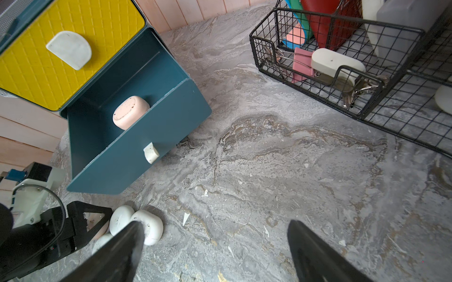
how far ahead along the gripper direction is the drawer at (36, 76)
Give it in mm. -> approx. 144 mm
To aim at the drawer at (36, 76), where should the TCP go, across and up or down (mm)? -> left by 227 mm, then up by 65 mm
